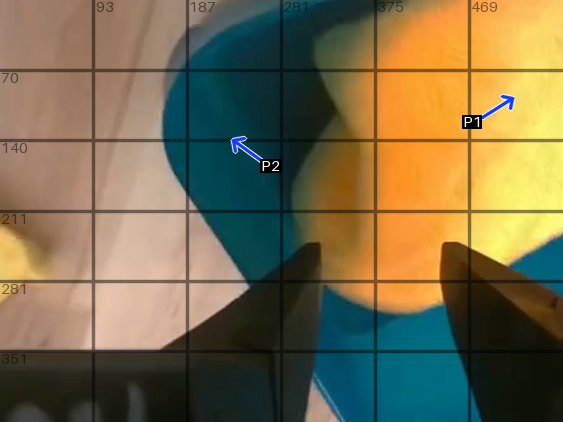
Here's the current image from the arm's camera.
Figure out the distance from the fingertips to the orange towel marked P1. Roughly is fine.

About 2 inches

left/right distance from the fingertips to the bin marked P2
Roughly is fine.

Left 2 inches

